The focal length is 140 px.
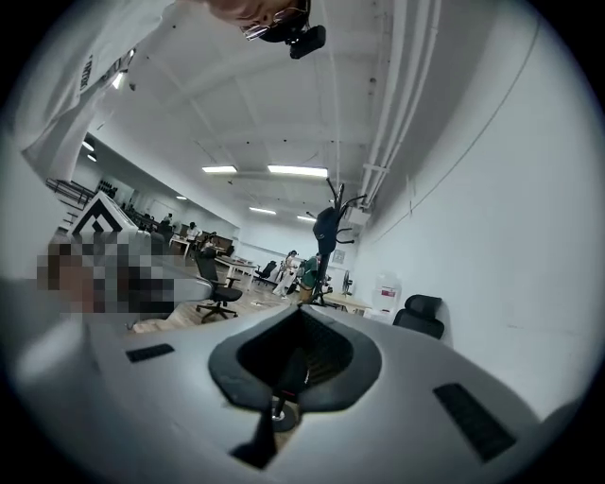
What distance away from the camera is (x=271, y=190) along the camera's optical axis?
4.86 metres

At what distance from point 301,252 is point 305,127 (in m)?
4.07

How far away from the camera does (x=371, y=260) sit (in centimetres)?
299.1

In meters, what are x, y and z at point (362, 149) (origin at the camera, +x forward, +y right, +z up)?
(2.448, 1.188, 1.751)

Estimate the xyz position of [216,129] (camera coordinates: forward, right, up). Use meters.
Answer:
(2.728, -2.129, 2.722)

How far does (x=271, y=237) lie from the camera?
545.0cm

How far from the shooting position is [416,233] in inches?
51.93

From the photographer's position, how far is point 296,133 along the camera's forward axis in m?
2.56

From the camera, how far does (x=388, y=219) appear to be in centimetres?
241.8

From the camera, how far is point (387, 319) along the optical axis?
1323mm

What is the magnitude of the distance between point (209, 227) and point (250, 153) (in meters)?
3.49

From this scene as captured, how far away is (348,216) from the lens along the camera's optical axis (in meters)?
3.93

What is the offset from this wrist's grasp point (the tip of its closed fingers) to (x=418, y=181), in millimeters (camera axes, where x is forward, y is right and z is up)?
(1280, 1408, 734)

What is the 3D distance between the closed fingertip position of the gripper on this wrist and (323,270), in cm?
72.5

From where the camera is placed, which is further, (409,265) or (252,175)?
(252,175)

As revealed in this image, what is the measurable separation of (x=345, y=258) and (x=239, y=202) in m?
4.78

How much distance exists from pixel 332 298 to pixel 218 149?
4.87m

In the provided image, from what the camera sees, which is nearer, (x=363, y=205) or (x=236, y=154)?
(x=363, y=205)

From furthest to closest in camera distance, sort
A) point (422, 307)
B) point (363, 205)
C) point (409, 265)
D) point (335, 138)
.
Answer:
point (363, 205)
point (335, 138)
point (409, 265)
point (422, 307)

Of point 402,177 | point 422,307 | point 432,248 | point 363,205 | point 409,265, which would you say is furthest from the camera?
point 363,205

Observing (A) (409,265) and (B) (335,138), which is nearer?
(A) (409,265)

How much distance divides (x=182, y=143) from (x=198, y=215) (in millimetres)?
2941

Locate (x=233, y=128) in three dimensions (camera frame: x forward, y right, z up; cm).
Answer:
(267.2, -160.6, 258.4)

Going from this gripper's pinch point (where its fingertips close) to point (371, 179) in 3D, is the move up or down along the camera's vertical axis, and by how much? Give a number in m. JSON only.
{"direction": "up", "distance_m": 1.040}

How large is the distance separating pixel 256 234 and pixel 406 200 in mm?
4976

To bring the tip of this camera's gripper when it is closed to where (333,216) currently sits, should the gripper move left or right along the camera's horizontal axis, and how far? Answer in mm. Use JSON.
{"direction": "right", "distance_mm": 185}

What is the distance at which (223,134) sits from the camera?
290.6 cm
